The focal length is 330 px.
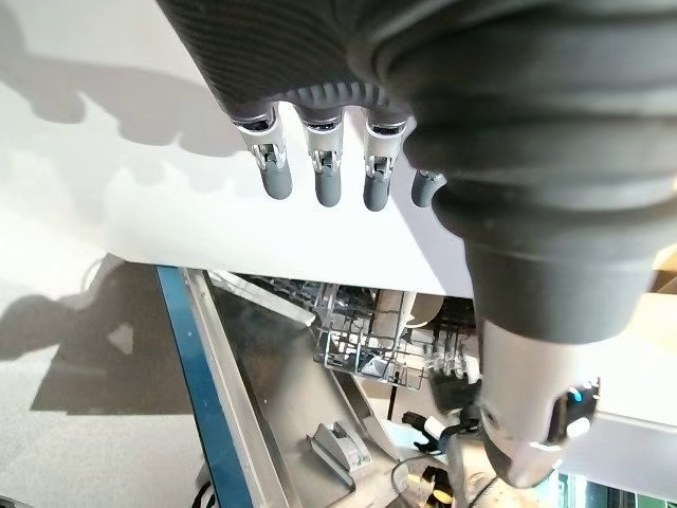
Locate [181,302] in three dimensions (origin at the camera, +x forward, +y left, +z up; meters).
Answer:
(0.545, 0.269, -0.047)

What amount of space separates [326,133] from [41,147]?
10.40 inches

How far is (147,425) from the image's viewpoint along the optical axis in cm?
78.7

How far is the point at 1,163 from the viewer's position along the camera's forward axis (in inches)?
11.75

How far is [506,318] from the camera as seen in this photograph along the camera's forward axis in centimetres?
7.1

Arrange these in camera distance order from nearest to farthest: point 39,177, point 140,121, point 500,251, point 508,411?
point 500,251
point 508,411
point 140,121
point 39,177

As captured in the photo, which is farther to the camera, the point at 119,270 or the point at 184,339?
the point at 119,270

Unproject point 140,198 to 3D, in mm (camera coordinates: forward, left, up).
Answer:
(318, 196, 72)

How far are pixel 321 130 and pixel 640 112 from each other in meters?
0.110

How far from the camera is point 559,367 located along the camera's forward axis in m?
0.071

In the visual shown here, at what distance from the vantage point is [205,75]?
0.083 metres

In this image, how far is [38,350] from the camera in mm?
622

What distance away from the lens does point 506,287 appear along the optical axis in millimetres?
66

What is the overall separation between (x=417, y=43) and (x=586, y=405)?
8.5 cm

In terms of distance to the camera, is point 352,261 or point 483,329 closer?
point 483,329

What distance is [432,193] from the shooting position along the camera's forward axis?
0.162m

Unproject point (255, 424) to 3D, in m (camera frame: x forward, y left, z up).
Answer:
(0.431, 0.117, -0.196)

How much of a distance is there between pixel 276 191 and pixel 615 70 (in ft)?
0.465

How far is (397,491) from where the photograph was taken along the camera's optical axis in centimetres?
67.5

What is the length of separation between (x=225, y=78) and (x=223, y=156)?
15.6 cm

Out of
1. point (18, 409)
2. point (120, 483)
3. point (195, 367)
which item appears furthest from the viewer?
point (120, 483)

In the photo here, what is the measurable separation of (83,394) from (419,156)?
87.1cm

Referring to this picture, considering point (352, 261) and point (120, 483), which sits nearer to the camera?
point (352, 261)
